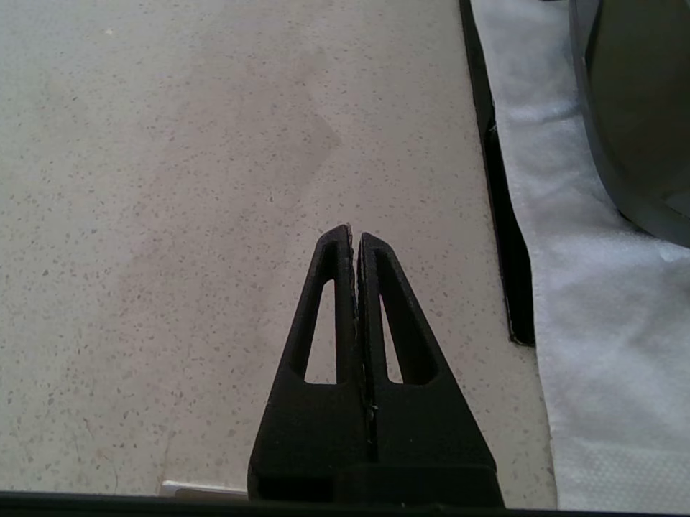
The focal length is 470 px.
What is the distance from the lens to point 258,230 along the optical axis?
355mm

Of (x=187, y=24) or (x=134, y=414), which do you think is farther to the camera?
(x=187, y=24)

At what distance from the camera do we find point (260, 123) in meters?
0.412

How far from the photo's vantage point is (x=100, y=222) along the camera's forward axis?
351mm

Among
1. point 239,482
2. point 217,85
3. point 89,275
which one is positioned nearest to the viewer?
point 239,482

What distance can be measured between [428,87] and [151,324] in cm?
32.2

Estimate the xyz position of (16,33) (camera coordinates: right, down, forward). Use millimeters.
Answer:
(-346, -238, 462)

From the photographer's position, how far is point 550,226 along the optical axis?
0.355m

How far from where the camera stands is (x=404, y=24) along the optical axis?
1.615 ft

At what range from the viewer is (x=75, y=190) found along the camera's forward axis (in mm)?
365

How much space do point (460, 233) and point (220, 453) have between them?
0.756 feet

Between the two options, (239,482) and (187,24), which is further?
(187,24)

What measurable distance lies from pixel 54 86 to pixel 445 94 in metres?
0.371

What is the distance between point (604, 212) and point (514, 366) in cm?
14.1

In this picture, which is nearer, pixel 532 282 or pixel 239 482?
pixel 239 482

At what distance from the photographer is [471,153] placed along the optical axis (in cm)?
40.5

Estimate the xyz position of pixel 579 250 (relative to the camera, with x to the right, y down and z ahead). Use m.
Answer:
(0.166, -0.005, 0.346)

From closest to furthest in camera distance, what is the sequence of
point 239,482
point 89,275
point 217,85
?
point 239,482 < point 89,275 < point 217,85

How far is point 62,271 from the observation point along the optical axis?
12.95 inches

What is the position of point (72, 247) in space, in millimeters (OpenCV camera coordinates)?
(-209, -9, 339)

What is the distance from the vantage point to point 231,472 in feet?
0.902

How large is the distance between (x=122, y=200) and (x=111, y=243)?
0.132ft

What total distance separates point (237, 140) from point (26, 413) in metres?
0.261
